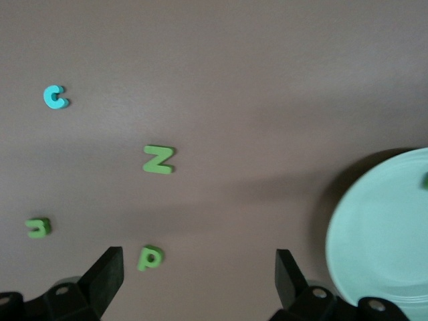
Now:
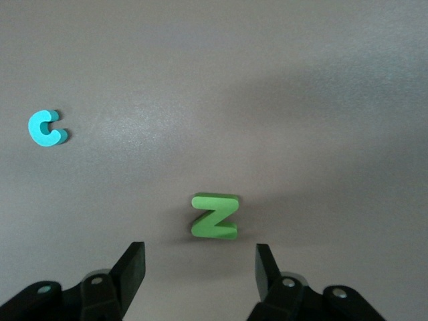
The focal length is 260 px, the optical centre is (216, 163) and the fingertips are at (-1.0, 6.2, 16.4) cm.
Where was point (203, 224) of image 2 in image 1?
[150, 164]
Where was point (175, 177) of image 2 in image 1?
[135, 133]
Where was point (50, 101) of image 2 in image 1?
[58, 79]
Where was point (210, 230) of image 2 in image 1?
[154, 167]
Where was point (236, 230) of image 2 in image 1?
[170, 168]
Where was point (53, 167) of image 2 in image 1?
[57, 123]
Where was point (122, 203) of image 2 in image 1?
[100, 149]
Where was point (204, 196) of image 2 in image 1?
[152, 146]
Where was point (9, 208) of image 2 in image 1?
[25, 149]
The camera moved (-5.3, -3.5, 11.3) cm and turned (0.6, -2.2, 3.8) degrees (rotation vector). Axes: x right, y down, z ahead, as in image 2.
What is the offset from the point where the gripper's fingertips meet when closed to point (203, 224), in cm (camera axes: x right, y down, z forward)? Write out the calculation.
In image 1: (150, 164)
Lens distortion: small
Without the rotation = (150, 164) rotated by (-0.6, 2.2, -3.8) degrees = (161, 171)
Shift in y = 171 − 224 = -53 px
Pixels from centre = 171 − 163 = 8 px
Depth = (focal length × move down − pixels from centre × move ahead) ÷ shift = (260 × (-3.5) − 8 × 11.3) ÷ (-53) = (-910 − 90.4) ÷ (-53) = -1000.4 ÷ (-53) = 18.9 cm
Right of the camera = (x − centre x) × depth ÷ focal length = (203 − 216) × 18.9 ÷ 260 = -0.9 cm
Down from the camera = (y − centre y) × depth ÷ focal length = (224 − 163) × 18.9 ÷ 260 = 4.4 cm
Offset = (right, down, depth) − fingertips = (-0.9, 4.4, 18.9) − (-1.0, 6.2, 16.4) = (0.1, -1.8, 2.5) cm
Between the fingers? no
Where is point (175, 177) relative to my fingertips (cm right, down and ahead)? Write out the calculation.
In image 1: (135, 133)
Lens distortion: small
Without the rotation = (135, 133) rotated by (-0.6, 2.2, -3.8) degrees = (144, 141)
Shift in y = 141 − 177 = -36 px
Pixels from centre = 141 − 163 = -22 px
Depth = (focal length × move down − pixels from centre × move ahead) ÷ shift = (260 × (-3.5) − (-22) × 11.3) ÷ (-36) = (-910 − (-248.6)) ÷ (-36) = -661.4 ÷ (-36) = 18.4 cm
Right of the camera = (x − centre x) × depth ÷ focal length = (175 − 216) × 18.4 ÷ 260 = -2.9 cm
Down from the camera = (y − centre y) × depth ÷ focal length = (177 − 163) × 18.4 ÷ 260 = 1.0 cm
Offset = (right, down, depth) − fingertips = (-2.9, 1.0, 18.4) − (-1.0, 6.2, 16.4) = (-1.9, -5.2, 2.0) cm
Between the fingers? no
